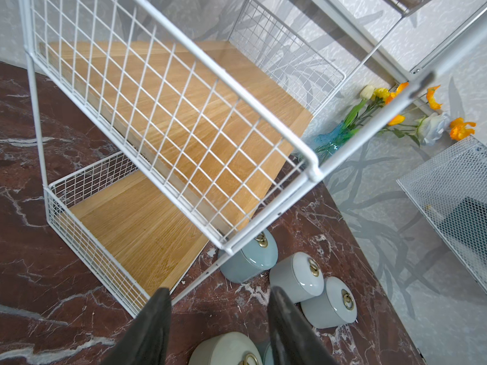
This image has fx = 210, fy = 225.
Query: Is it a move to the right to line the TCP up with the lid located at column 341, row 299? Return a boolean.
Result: true
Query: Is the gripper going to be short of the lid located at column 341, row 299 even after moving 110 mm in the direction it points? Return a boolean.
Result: true
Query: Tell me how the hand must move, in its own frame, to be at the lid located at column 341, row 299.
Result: right: 224 mm; down: 268 mm; forward: 184 mm
